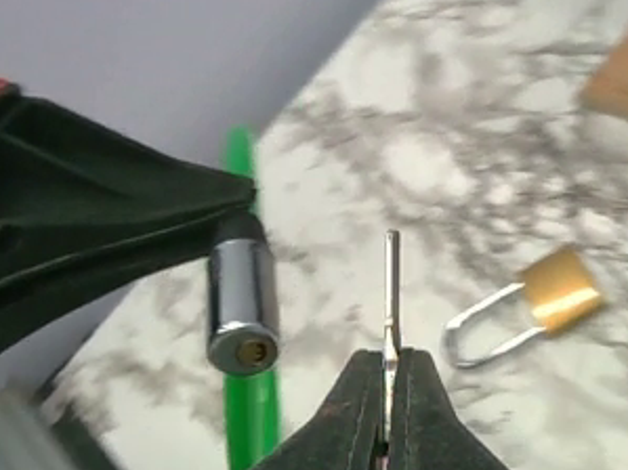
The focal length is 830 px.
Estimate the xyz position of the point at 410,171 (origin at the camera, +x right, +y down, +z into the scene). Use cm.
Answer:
(8.4, -5.5, 70.6)

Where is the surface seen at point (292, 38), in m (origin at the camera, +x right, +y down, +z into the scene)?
(-0.020, -0.209, 0.895)

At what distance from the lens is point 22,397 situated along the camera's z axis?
839 millimetres

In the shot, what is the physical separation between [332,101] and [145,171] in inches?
21.70

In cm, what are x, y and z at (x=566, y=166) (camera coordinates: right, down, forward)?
(19.3, -5.3, 61.5)

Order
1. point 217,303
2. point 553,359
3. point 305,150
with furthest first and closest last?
point 305,150, point 553,359, point 217,303

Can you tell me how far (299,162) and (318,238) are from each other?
4.09 inches

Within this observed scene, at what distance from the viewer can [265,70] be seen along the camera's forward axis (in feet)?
2.914

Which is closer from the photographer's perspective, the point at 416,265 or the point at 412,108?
the point at 416,265

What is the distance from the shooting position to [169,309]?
30.85 inches

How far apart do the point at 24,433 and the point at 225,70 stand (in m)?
0.400

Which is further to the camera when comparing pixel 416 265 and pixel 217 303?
pixel 416 265

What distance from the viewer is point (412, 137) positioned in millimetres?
728

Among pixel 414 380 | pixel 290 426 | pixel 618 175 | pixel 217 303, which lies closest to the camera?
pixel 414 380

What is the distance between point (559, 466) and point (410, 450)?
17.18 inches

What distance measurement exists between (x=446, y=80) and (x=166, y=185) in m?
0.511

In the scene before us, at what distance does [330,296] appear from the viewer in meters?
0.678

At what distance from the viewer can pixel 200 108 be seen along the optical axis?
862 mm

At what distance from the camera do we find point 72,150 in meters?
0.288

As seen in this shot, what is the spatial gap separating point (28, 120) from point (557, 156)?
0.443 m

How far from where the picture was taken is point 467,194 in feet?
2.153

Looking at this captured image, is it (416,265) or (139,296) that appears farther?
(139,296)

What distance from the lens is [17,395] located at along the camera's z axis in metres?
0.843
